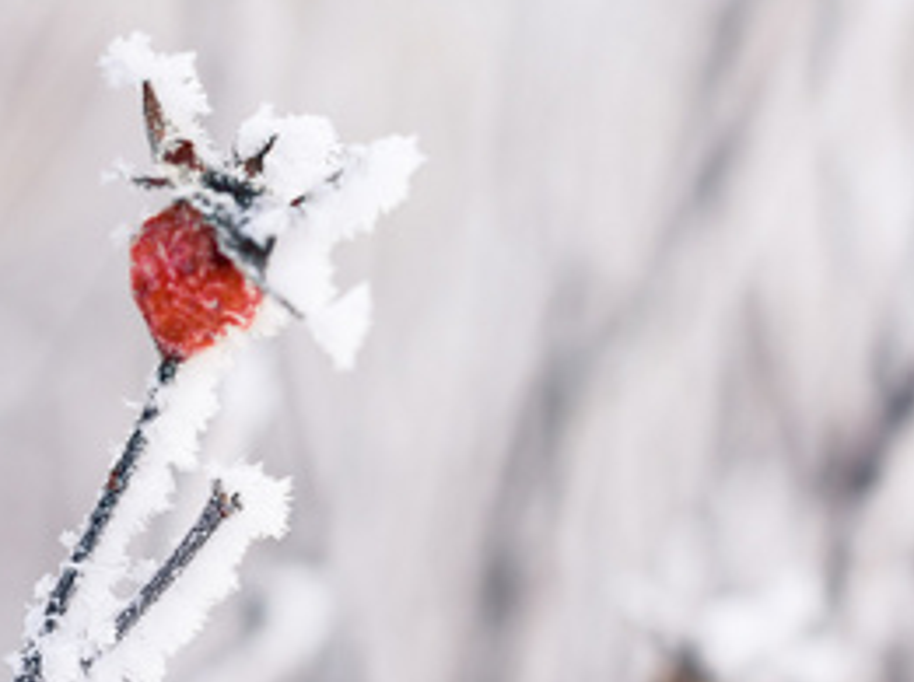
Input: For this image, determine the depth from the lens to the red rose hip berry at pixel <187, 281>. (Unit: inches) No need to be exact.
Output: 4 in
